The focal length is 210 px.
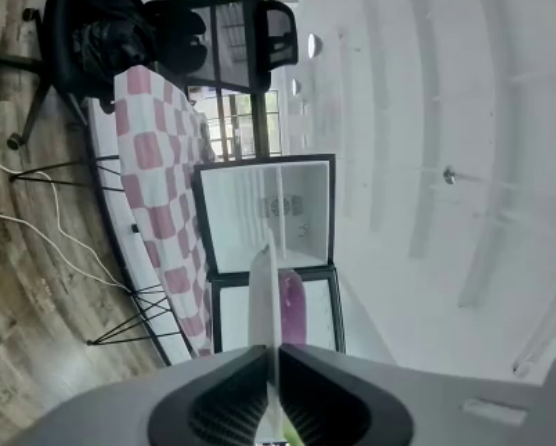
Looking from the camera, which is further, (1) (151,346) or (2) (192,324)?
(1) (151,346)

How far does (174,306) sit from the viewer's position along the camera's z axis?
55.9 centimetres

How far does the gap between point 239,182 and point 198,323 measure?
0.589m

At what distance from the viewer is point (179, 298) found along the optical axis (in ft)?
1.817

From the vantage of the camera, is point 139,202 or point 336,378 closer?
point 336,378

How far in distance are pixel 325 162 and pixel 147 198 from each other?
548mm

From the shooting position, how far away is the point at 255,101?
0.971 metres

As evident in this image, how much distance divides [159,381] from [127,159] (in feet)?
1.749

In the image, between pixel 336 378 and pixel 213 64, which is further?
pixel 213 64

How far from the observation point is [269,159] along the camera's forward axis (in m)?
0.674

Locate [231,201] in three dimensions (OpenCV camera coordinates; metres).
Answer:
(-0.204, -0.097, 0.912)

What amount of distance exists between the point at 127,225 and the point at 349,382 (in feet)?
4.809

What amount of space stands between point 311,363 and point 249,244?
0.912 metres

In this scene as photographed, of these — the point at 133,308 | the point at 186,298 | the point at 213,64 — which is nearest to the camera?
the point at 186,298

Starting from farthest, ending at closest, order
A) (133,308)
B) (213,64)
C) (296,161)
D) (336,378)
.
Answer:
(133,308), (213,64), (296,161), (336,378)

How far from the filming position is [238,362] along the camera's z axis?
0.080m

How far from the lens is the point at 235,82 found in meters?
0.862

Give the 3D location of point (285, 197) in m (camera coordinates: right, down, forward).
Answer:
(0.034, -0.113, 0.921)

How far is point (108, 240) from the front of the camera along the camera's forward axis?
41.88 inches

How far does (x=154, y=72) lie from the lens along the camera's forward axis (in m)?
0.434

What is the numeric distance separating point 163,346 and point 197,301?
1.270 metres

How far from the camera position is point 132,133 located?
41.5 centimetres

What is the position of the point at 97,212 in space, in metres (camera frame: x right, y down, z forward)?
(-1.058, -0.089, 0.992)
